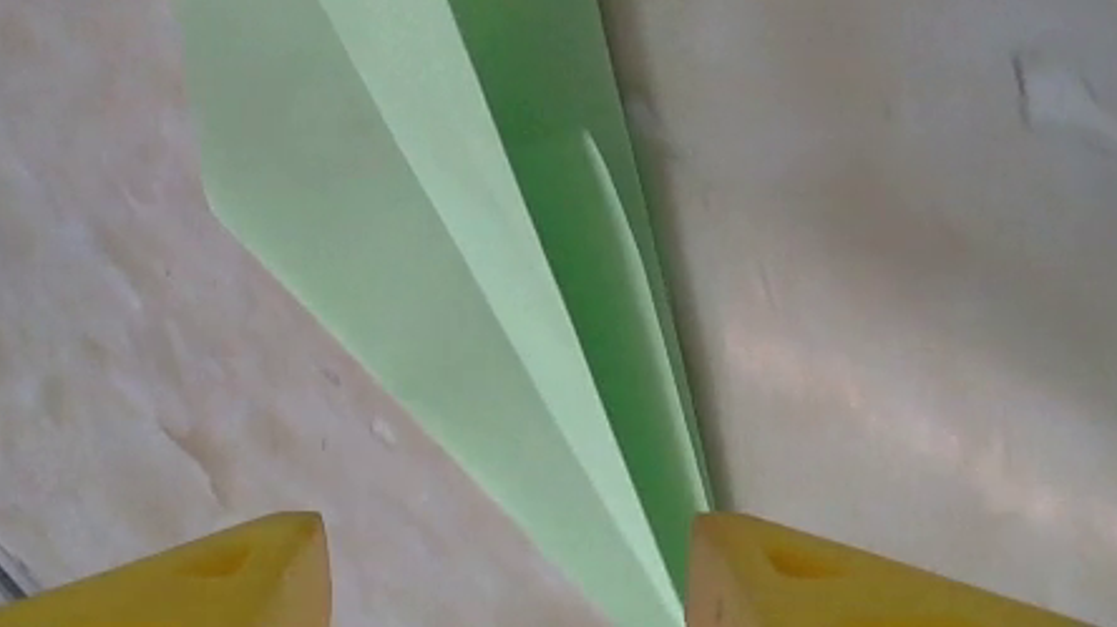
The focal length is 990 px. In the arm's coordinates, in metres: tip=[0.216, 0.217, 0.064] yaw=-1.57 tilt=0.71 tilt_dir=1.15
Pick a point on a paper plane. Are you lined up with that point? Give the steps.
Paper plane: pixel (428, 79)
Where the gripper would land if lowered straight down: (754, 390)
Gap right in the image: about -0.057 m
Gap up in the image: about 0.040 m
Image right, in the arm's axes = (cos(yaw), sin(yaw)) = (cos(-1.57), sin(-1.57)) = (0.001, -1.000)
Image up, in the arm's axes = (-sin(yaw), cos(yaw)) = (1.000, 0.001)
Move = gap right * image right + gap up * image up = -0.057 * (0.001, -1.000) + 0.040 * (1.000, 0.001) = (0.040, 0.057) m
Target = tip + move = (0.216, 0.217) + (0.040, 0.057) = (0.256, 0.274) m
Distance to move = sqrt(0.040^2 + 0.057^2) = 0.070 m
Lined up (within 0.02 m)? 0.070 >= 0.02, so no
